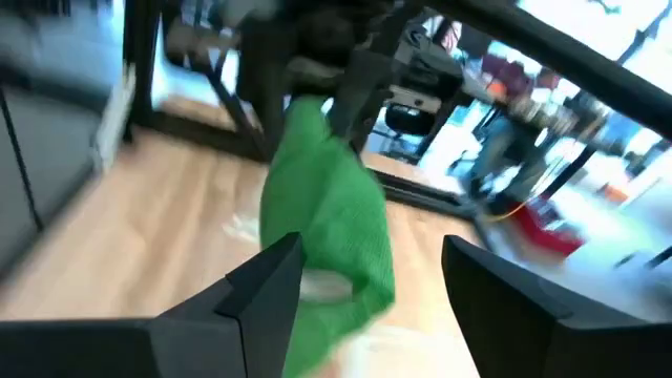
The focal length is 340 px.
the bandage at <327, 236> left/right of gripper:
left
